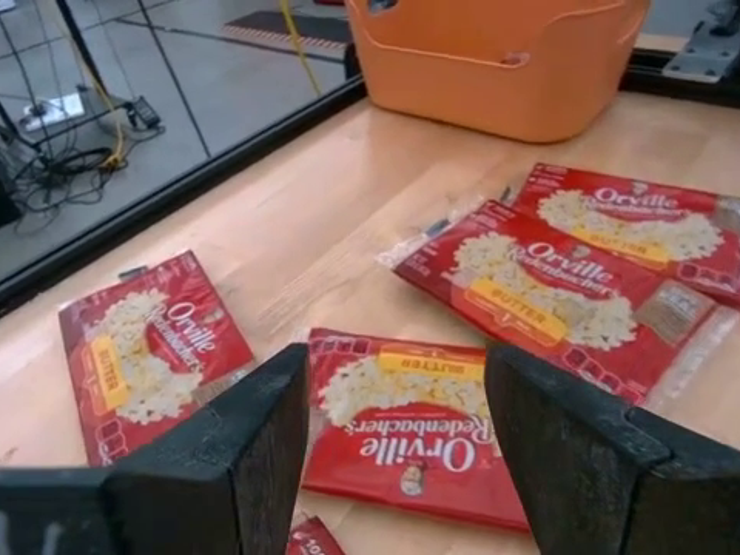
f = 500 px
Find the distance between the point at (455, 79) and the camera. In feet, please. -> 1.5 ft
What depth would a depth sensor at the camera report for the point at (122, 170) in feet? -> 7.8 ft
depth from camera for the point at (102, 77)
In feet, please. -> 9.9 ft
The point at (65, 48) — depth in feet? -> 9.8 ft
